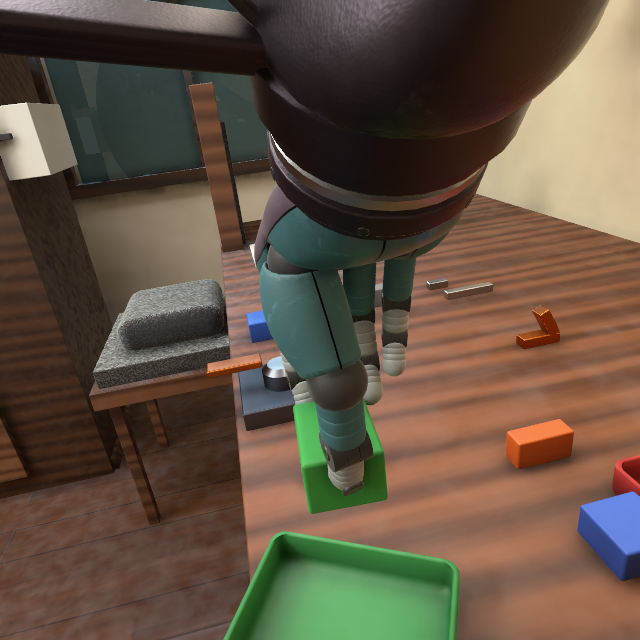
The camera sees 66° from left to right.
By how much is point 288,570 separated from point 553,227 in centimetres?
94.8

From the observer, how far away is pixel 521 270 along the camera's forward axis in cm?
83.9

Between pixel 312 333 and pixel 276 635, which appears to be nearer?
pixel 312 333

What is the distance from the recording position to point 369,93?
0.081m

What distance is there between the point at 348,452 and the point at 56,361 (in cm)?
152.9

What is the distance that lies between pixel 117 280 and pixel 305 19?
2.182m

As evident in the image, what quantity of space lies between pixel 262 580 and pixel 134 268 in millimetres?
1950

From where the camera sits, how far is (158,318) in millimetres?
1269

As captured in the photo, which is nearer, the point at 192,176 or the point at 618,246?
the point at 618,246

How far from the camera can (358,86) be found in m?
0.082

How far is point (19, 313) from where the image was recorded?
140.6 cm

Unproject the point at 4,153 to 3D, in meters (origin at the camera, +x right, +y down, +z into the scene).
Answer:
(-0.824, -0.435, 1.272)

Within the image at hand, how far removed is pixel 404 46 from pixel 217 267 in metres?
2.140

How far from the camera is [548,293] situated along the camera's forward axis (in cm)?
74.0

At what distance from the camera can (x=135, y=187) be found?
1909 mm

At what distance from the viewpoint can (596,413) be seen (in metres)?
0.474

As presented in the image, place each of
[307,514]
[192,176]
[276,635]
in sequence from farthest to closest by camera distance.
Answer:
[192,176] → [307,514] → [276,635]

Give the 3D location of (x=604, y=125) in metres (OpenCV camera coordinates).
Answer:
(0.592, -0.405, 1.014)

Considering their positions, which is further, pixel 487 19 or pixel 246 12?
pixel 246 12

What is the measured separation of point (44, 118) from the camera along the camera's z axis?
1.348 metres

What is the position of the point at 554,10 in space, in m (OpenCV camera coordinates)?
(0.034, -0.044, 0.070)

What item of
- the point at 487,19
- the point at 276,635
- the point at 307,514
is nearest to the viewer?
the point at 487,19

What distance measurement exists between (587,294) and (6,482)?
1.773 m
